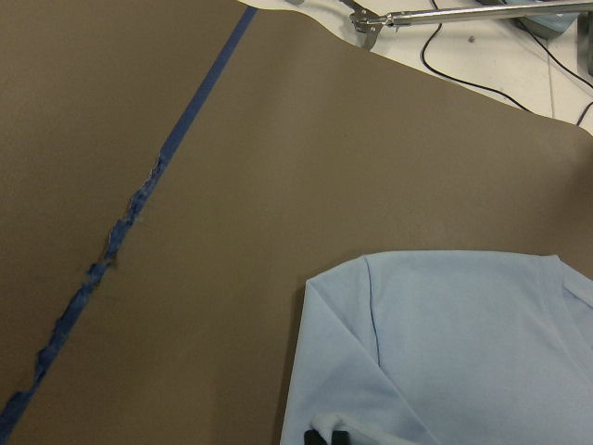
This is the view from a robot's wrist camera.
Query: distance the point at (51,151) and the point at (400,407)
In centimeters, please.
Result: 28.0 cm
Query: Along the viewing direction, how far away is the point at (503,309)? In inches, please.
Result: 12.1 in
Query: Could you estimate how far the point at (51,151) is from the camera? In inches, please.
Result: 11.5 in
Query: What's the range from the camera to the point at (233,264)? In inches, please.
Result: 11.1 in
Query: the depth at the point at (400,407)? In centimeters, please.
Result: 25.2 cm
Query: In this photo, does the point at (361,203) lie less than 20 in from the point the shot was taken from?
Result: yes
